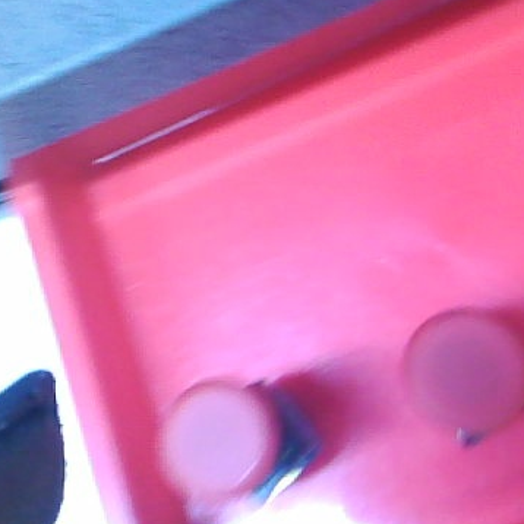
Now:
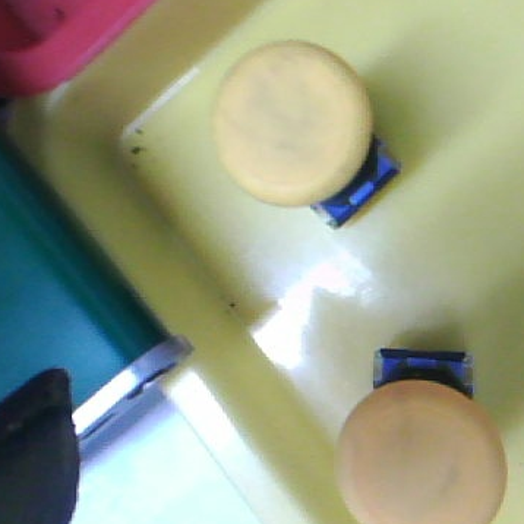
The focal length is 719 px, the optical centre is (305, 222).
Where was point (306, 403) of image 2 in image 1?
out of view
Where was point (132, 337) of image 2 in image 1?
out of view
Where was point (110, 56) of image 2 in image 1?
out of view
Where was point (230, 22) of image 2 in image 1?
out of view
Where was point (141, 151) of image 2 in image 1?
out of view
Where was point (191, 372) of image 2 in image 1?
out of view
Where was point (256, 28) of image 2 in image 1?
out of view
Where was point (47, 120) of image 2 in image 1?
out of view
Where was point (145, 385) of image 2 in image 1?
out of view
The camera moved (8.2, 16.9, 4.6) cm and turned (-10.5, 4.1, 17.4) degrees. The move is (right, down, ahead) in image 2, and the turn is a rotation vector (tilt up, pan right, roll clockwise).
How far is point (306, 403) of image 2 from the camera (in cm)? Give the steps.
Match in image 1: out of view, so can't triangulate
Estimated depth ≈ 24.3 cm
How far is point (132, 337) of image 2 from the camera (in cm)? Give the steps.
Match in image 1: out of view, so can't triangulate
Estimated depth ≈ 18.5 cm
